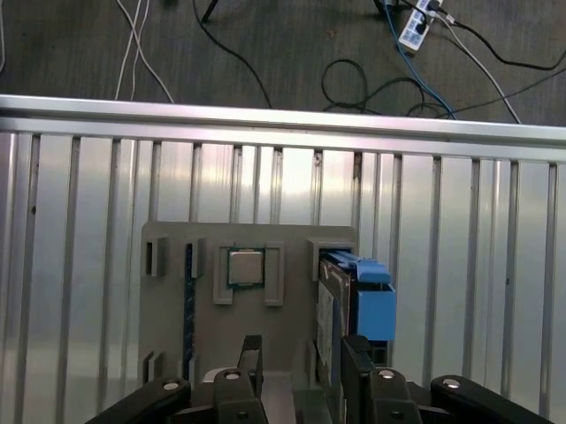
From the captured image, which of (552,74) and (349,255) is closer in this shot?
(349,255)

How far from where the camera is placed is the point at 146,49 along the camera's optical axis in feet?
3.933

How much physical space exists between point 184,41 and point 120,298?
3.633 feet

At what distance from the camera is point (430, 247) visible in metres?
0.354

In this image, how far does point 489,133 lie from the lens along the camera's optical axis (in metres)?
0.352

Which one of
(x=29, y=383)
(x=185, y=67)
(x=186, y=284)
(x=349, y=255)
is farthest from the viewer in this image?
(x=185, y=67)

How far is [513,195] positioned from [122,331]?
417 mm

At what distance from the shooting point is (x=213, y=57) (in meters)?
1.200

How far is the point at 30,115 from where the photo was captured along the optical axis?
0.349 m

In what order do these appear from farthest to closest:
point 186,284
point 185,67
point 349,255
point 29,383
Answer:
point 185,67 > point 29,383 > point 186,284 > point 349,255

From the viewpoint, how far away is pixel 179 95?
119.9 centimetres

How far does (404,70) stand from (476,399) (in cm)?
129.7

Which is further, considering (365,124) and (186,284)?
(365,124)

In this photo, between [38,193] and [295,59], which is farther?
[295,59]

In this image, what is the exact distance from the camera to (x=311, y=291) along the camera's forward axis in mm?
336

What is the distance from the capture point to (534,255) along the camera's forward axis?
353mm

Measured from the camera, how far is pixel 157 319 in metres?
0.335

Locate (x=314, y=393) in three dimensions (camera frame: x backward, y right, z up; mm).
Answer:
(-334, 32, -170)

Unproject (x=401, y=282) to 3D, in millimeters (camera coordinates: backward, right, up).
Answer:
(-350, 121, -66)

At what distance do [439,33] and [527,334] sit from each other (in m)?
1.188

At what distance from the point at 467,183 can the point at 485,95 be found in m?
1.085

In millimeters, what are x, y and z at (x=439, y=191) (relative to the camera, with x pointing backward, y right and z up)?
(-354, 161, 25)
